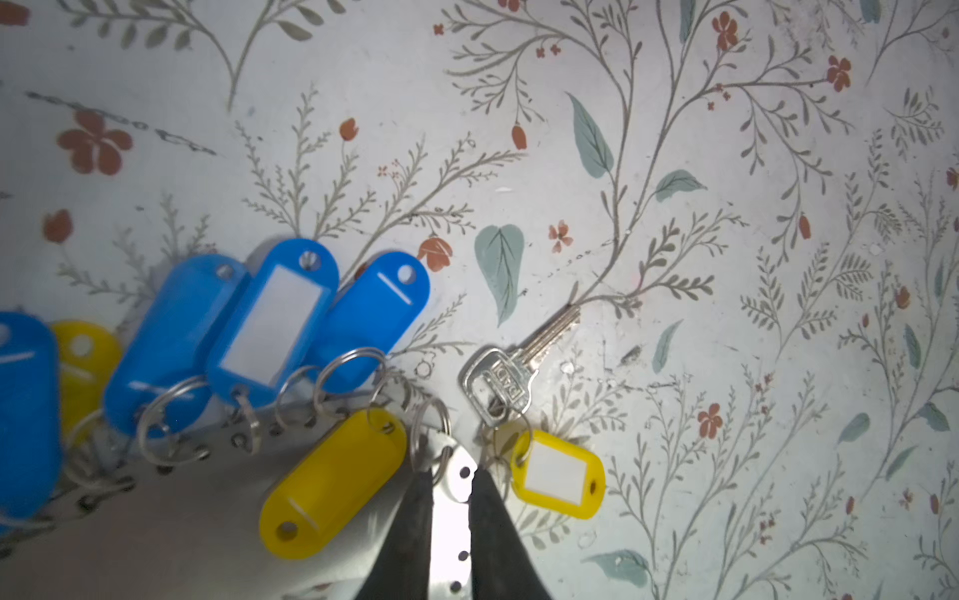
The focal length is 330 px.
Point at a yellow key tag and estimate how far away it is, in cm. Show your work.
Position in the image: (311, 505)
Opposite edges: (305, 457), (359, 510)
Size in pixels = √((359 - 305)² + (510 - 457)²) = 76 px
Physical size ≈ 2.3 cm
Depth = focal length · physical size / size in pixels = 330 · 2.3 / 76 = 10.0 cm
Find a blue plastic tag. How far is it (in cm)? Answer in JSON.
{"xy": [205, 286], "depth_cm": 9.4}
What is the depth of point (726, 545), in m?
0.15
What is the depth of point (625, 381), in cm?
13.6
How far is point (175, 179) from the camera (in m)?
0.10
